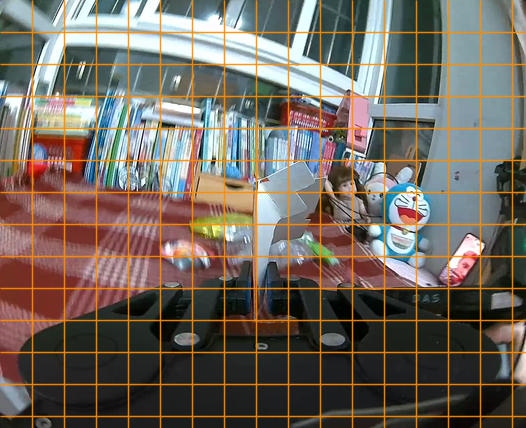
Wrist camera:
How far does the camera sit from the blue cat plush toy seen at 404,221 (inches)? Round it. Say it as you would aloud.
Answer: Twenty-five inches.
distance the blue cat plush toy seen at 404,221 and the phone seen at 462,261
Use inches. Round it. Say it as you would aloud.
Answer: Nine inches.
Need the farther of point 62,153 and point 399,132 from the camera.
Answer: Point 399,132.
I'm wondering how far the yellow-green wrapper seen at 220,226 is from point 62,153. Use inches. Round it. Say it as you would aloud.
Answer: Twenty-two inches.
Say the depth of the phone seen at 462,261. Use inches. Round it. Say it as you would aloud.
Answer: Twenty inches.
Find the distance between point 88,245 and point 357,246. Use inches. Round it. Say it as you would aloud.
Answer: Twenty-five inches.
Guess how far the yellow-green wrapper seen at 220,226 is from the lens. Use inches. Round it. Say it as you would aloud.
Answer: Nineteen inches.
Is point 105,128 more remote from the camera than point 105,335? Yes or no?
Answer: Yes.
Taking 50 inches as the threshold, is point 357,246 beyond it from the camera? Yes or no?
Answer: No.
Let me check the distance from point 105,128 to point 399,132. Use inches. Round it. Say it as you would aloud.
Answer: Forty-three inches.
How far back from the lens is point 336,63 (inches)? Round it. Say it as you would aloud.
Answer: Thirty-nine inches.
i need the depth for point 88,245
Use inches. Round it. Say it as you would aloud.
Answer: Twelve inches.
